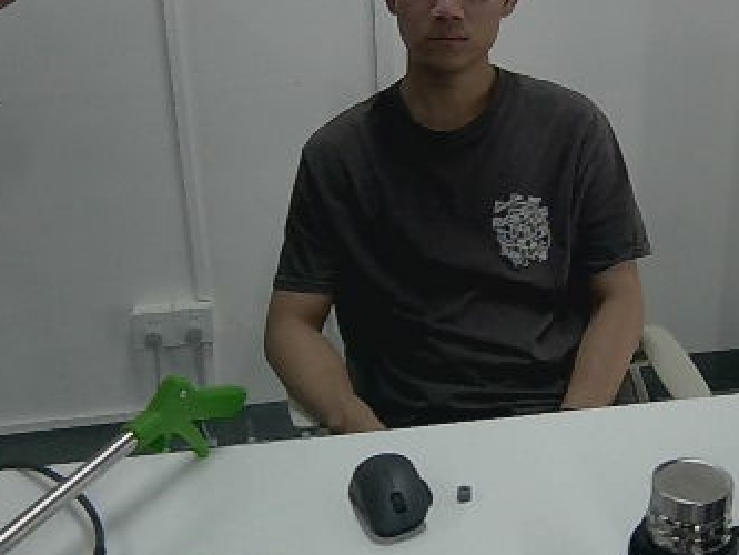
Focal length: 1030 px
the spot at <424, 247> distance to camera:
1.42m.
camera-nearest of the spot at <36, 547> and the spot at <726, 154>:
The spot at <36, 547>.
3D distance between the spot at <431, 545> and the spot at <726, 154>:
1.69m.
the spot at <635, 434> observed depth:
1.05m.
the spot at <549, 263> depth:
1.40m.
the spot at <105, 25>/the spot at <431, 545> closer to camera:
The spot at <431, 545>.
